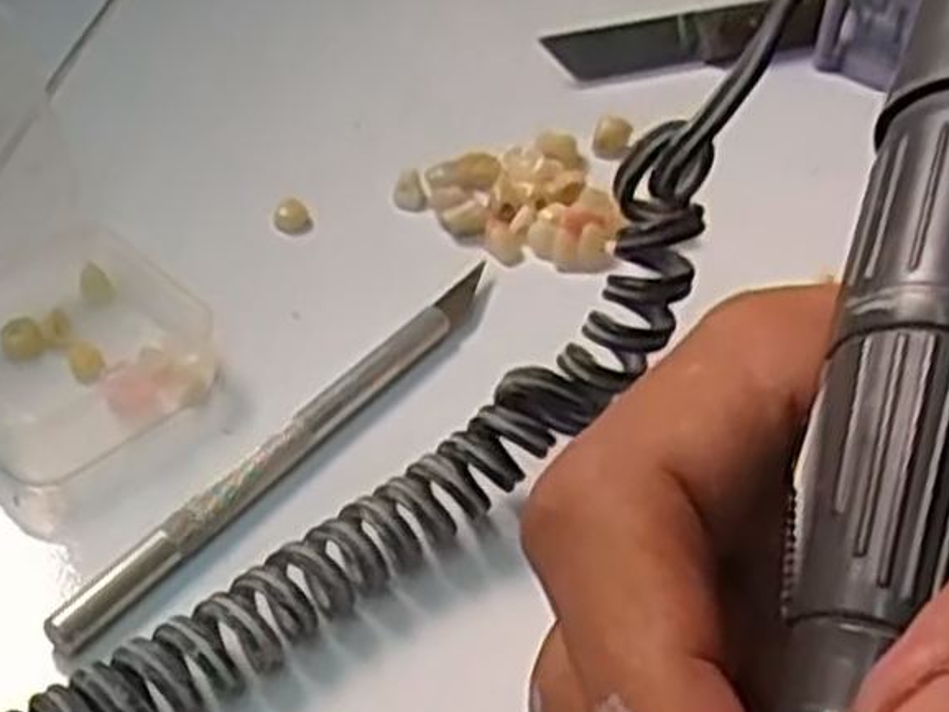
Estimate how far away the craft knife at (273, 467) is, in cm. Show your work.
Edges: (52, 646), (480, 282)
True span parallel to the image plane ≈ 11.9 cm
Span in the image = √((480 - 52)² + (646 - 282)²) = 562 px
Focal length ≈ 1240 px
Depth = focal length × true span / span in the image = 1240 × 11.9 / 562 = 26.3 cm
